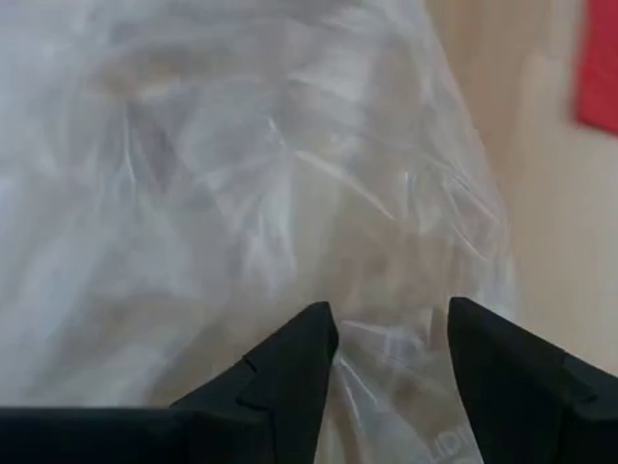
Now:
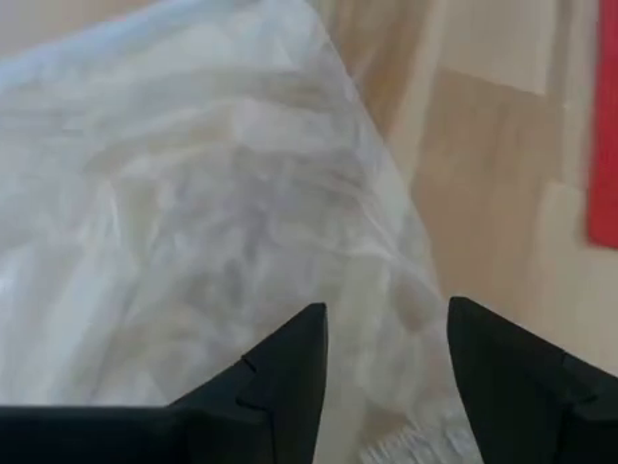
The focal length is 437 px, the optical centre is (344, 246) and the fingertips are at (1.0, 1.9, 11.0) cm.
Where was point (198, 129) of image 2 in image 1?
out of view
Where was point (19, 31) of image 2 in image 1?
out of view
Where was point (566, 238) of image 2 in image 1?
[552, 119]
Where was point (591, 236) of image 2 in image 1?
[580, 116]
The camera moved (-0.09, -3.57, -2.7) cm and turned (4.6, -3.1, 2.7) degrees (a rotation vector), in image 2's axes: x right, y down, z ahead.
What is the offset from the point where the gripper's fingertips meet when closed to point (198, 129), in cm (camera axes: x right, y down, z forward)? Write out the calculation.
Same point in image 1: out of view, so can't triangulate
Depth ≈ 15.1 cm
Right of the camera = (x - centre x) * depth / focal length = (198 - 344) * 15.1 / 437 = -5.0 cm
Down from the camera = (y - centre y) * depth / focal length = (129 - 246) * 15.1 / 437 = -4.0 cm
Offset = (right, down, depth) - fingertips = (-5.0, -4.0, 15.1) - (1.0, 1.9, 11.0) = (-6.0, -5.9, 4.1) cm
Is that point where the fingertips would close? no
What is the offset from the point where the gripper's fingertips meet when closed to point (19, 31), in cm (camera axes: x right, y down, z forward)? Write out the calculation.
Same point in image 1: out of view, so can't triangulate
Depth ≈ 15.5 cm
Right of the camera ≈ -11.7 cm
Down from the camera ≈ -7.7 cm
Offset = (right, down, depth) - fingertips = (-11.7, -7.7, 15.5) - (1.0, 1.9, 11.0) = (-12.7, -9.6, 4.5) cm
Is that point where the fingertips would close? no
